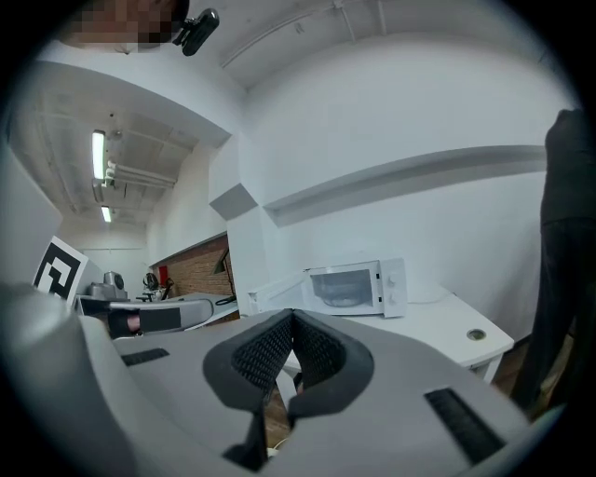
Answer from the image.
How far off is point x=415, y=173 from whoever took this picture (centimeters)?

Point x=415, y=173 sits about 67.6cm away.

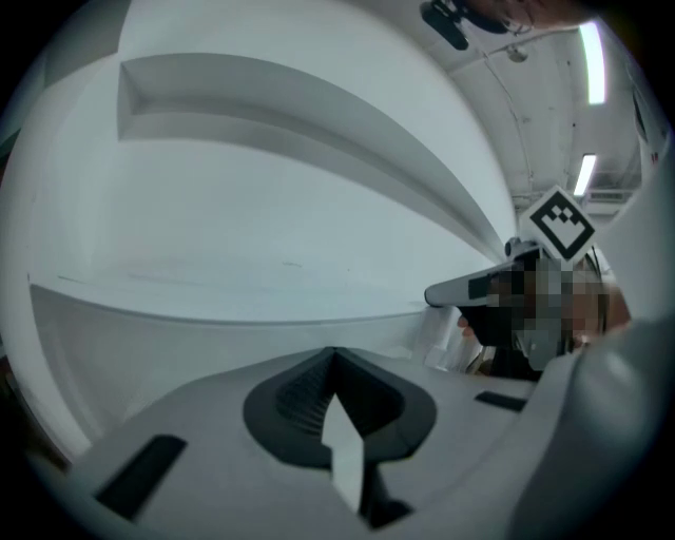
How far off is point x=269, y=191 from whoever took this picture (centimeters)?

Point x=269, y=191 sits about 36.2cm away.

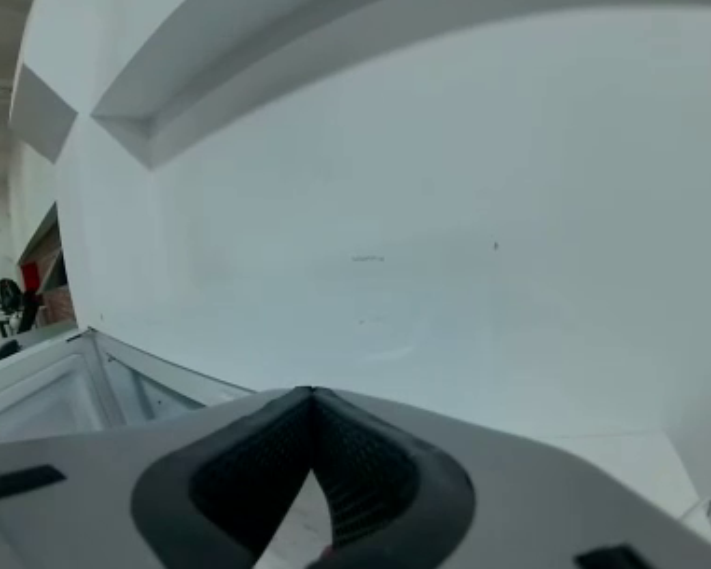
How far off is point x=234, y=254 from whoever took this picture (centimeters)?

Point x=234, y=254 sits about 52.6cm away.

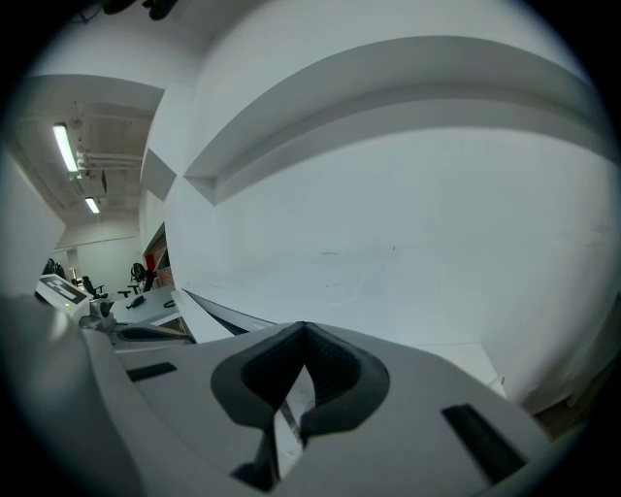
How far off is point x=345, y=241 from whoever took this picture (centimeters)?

Point x=345, y=241 sits about 38.9cm away.

